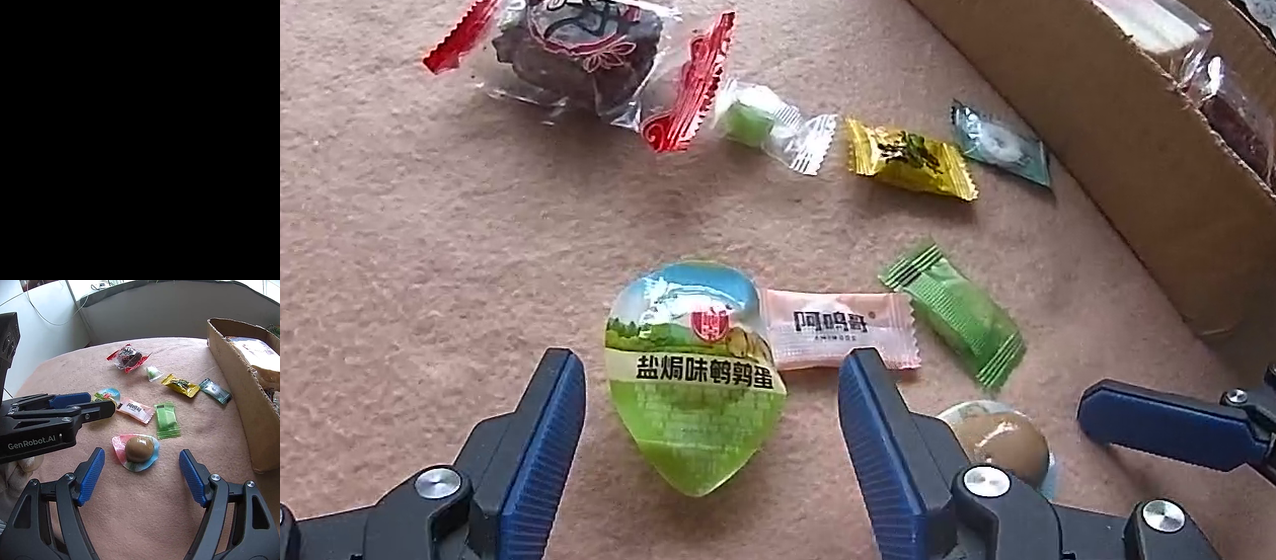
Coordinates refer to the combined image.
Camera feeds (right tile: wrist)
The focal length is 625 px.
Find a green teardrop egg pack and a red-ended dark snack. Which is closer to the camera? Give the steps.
Green teardrop egg pack: pixel (695, 391), depth ≈ 12.5 cm
Red-ended dark snack: pixel (573, 36), depth ≈ 16.8 cm
Compare the depths: 12.5 < 16.8
Answer: green teardrop egg pack
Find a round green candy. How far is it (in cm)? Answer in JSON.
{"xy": [750, 122], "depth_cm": 18.4}
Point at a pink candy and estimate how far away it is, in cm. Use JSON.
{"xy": [841, 331], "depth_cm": 15.4}
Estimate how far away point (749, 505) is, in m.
0.13
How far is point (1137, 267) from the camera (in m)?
0.20
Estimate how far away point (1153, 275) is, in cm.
19.3
